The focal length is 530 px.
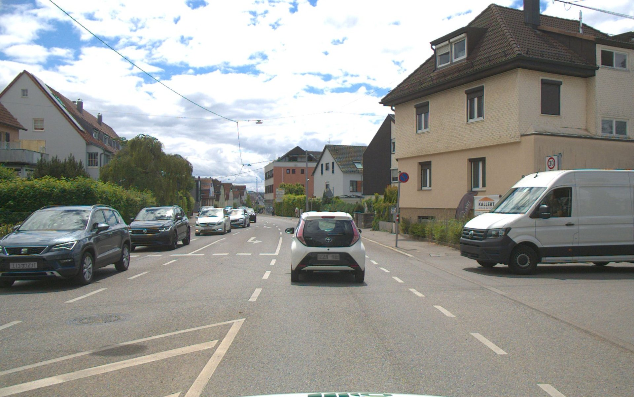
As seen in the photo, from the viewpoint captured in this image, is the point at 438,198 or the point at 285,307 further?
the point at 438,198

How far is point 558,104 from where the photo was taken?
72.2ft

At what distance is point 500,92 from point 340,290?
1507 cm

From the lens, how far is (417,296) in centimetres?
923

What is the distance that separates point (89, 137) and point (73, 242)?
5010 cm

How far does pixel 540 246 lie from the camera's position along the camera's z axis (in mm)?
13132

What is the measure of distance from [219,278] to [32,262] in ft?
11.9

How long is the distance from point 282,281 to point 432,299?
355cm

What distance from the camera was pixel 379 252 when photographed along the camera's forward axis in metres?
19.4

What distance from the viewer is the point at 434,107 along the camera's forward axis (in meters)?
26.1

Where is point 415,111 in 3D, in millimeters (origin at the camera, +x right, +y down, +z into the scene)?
(4798, -4106, 27499)

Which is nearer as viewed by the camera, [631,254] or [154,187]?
[631,254]

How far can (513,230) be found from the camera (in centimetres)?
1296

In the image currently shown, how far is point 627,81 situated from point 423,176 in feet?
32.5

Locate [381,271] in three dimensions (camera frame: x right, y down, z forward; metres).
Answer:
(1.49, 1.81, 13.30)

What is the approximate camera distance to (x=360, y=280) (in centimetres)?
1103

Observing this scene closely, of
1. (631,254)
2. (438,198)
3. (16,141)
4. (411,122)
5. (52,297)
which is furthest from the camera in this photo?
(16,141)

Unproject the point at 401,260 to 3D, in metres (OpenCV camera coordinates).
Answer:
(2.49, 1.94, 16.77)

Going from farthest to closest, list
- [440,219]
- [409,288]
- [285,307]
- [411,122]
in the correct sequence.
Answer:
1. [411,122]
2. [440,219]
3. [409,288]
4. [285,307]

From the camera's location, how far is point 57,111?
2013 inches

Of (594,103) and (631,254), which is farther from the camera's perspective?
(594,103)

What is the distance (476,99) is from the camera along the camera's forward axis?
23441 millimetres

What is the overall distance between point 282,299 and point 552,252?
7629 mm
